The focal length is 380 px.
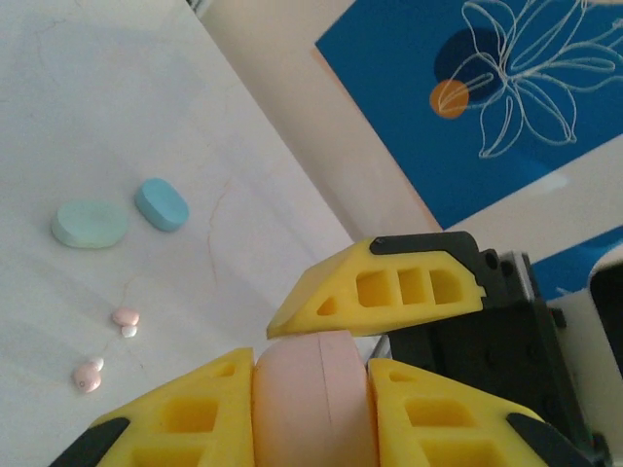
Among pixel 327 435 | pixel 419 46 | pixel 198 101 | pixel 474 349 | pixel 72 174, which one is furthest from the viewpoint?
pixel 419 46

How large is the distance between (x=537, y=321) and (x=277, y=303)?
1.268ft

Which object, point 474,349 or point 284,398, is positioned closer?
point 284,398

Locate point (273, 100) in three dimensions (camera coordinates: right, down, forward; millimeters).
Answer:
(-78, -265, 767)

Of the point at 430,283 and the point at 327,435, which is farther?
the point at 430,283

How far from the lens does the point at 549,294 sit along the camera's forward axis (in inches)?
26.00

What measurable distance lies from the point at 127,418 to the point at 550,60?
0.68m

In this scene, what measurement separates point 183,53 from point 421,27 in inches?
15.14

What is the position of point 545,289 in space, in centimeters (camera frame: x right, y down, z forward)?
(40.6, 9.8, 66.0)

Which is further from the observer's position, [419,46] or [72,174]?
[419,46]

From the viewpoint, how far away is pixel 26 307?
0.29 m

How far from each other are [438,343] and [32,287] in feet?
1.02

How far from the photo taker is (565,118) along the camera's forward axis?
56.9cm

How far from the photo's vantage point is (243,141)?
24.05 inches

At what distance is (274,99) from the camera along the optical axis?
2.510 feet

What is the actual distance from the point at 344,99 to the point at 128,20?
0.37 m

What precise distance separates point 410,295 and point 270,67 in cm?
72.4

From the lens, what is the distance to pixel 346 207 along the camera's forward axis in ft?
2.54

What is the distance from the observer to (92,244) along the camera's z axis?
0.34 metres

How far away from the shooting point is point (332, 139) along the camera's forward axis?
2.429 ft

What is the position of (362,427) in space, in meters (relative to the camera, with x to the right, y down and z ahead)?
(0.010, 0.037, 0.072)

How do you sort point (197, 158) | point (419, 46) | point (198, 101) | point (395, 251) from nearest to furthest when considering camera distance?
point (395, 251) < point (197, 158) < point (198, 101) < point (419, 46)

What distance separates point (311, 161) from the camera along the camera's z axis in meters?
0.78
